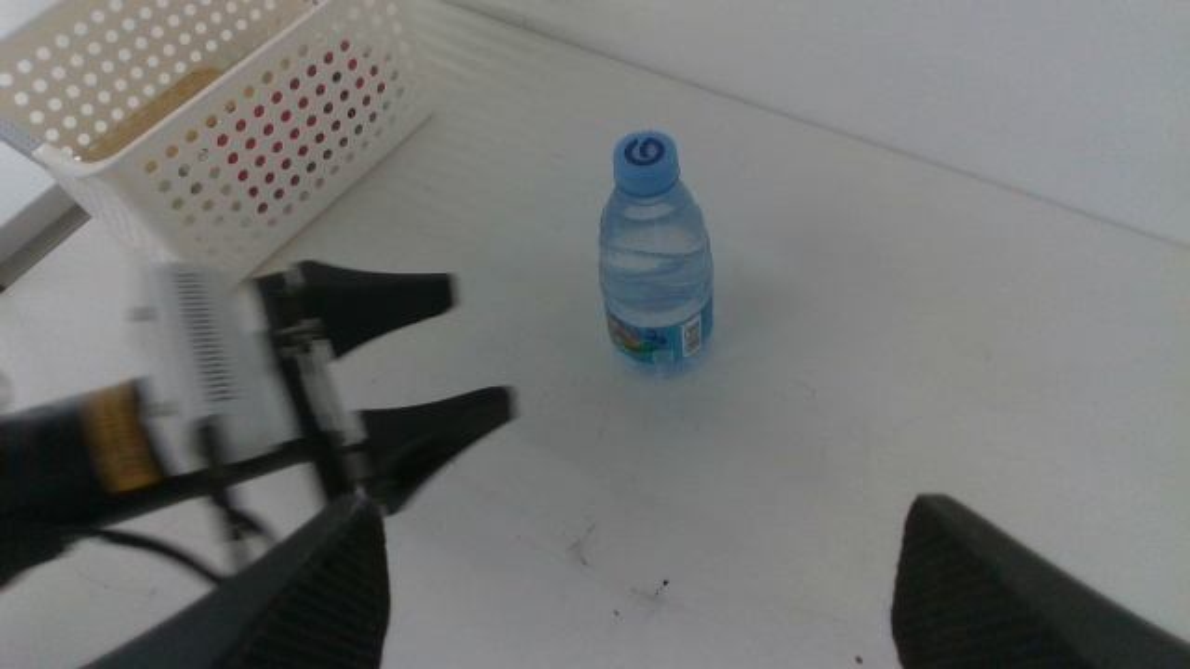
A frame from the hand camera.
To set a block down between the dustbin and the bottle at 655,262 in the image, which side of the bottle at 655,262 should it go on, left or right?
[a] left [b] right
Answer: a
Picture this frame reflected across its horizontal center line. On which side of the dustbin, right or left, does the bottle at 655,262 land?
[a] right [b] left
Answer: a
If the image is revealed gradually from the bottom up, which of the dustbin or the bottle at 655,262 appears first?
[a] the bottle [b] the dustbin
Answer: a
